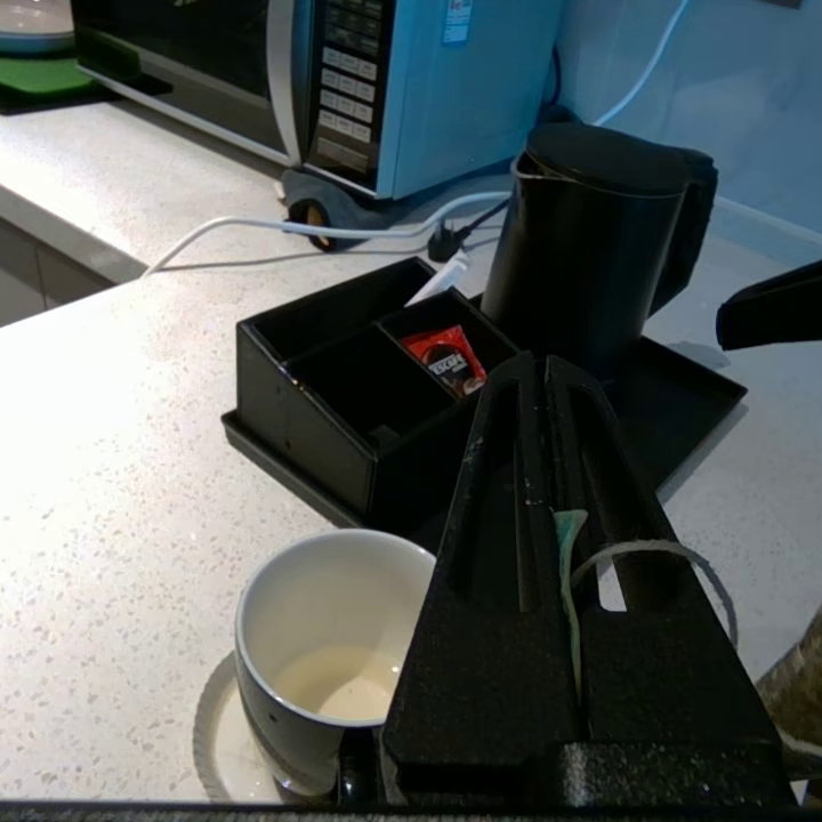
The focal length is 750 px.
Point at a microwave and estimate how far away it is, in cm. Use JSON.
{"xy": [376, 93], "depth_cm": 70.6}
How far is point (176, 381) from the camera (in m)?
0.53
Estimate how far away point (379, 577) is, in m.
0.33
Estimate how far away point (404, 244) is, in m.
0.76
